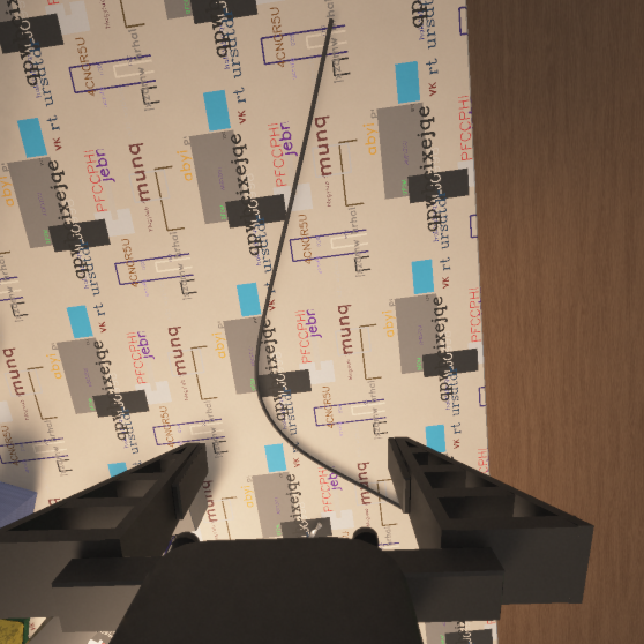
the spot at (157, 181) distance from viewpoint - 253mm.
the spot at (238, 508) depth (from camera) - 299mm.
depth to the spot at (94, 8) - 233mm.
